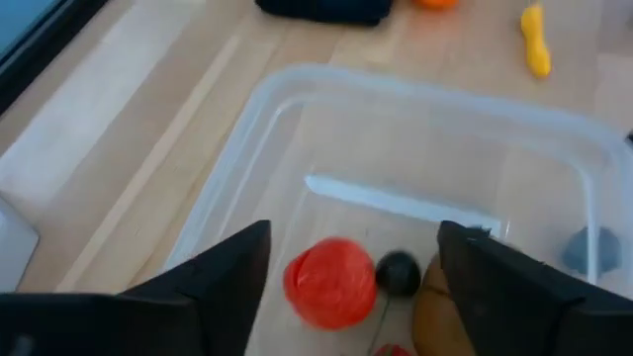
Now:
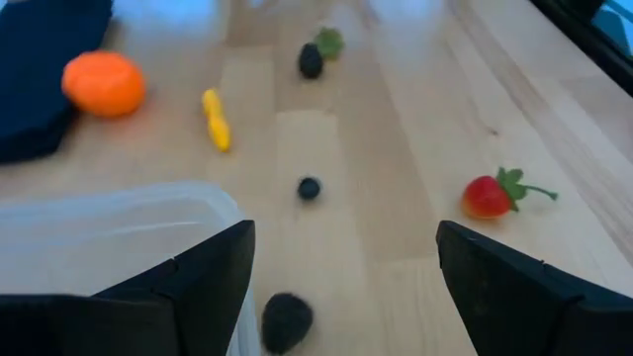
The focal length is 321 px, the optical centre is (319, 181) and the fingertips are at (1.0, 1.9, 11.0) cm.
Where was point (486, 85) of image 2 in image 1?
out of view
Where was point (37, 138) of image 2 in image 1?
[376, 10]
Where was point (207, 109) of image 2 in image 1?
[531, 28]
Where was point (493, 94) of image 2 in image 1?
out of view
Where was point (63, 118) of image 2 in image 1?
out of view
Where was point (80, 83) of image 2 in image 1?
out of view
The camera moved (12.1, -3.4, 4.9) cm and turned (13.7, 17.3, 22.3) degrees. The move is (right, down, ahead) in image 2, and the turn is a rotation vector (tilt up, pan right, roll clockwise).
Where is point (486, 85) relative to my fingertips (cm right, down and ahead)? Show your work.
Same point in image 1: out of view, so can't triangulate
Depth ~ 26.1 cm
Right of the camera ~ 13.7 cm
Down from the camera ~ -7.9 cm
From the fingertips = (right, down, depth) - fingertips = (13.7, -7.9, 26.1) - (1.0, 1.9, 11.0) = (12.7, -9.8, 15.1) cm
Is that point where the fingertips would close? no
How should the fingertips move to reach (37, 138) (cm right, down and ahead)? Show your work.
Same point in image 1: (376, 10)
Lens distortion: small
Corrected for the turn = (376, 10) rotated by (-13.7, -17.3, -22.3) degrees = (229, 106)
Shift in x = 229 - 37 = 192 px
Pixels from centre = 229 - 319 = -90 px
Depth = (focal length * move right - pixels from centre * move ahead) / shift = (321 * 12.1 - (-90) * 4.9) / 192 = (3884.1 - (-441)) / 192 = 4325.1 / 192 = 22.5 cm
Right of the camera ~ -20.1 cm
Down from the camera ~ -3.0 cm
From the fingertips = (right, down, depth) - fingertips = (-20.1, -3.0, 22.5) - (1.0, 1.9, 11.0) = (-21.1, -4.9, 11.5) cm
Is that point where the fingertips would close? no
